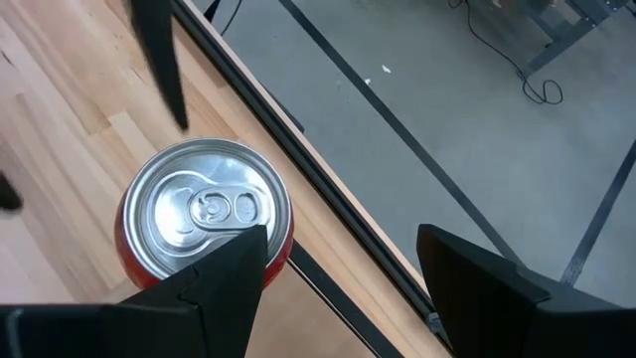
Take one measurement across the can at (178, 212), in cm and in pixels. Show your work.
Physical size ≈ 5.8 cm
Endpoints: (117, 214), (291, 211)
Size in the image = sqrt((291 - 117)^2 + (214 - 211)^2) = 174 px
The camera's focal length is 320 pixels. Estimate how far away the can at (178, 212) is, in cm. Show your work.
Depth = focal length * physical size / size in the image = 320 * 5.8 / 174 = 10.7 cm
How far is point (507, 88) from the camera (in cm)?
211.6
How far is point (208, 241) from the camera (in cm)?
10.8
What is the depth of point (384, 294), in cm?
39.9
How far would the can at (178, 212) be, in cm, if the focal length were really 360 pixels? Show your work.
Depth = focal length * physical size / size in the image = 360 * 5.8 / 174 = 12.0 cm
